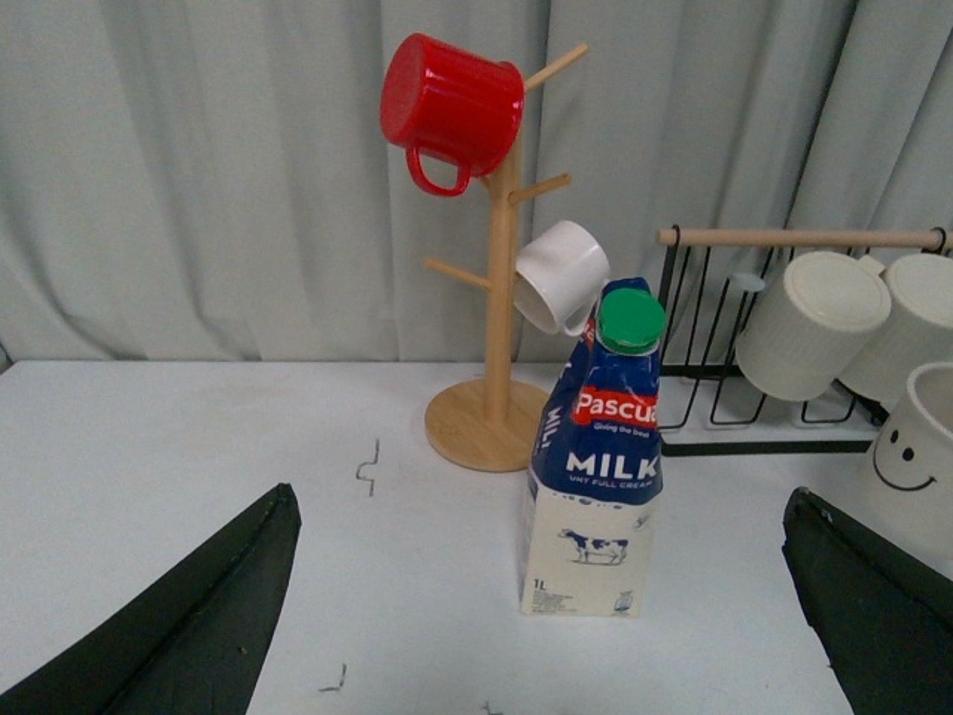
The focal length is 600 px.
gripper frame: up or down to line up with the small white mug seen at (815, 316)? down
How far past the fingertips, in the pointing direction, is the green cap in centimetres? 17.3 cm
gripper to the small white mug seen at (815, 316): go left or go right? right
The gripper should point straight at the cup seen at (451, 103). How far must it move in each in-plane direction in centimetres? 2.2 cm left / 2.9 cm up
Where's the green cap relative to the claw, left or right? right
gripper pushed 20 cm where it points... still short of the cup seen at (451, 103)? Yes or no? yes
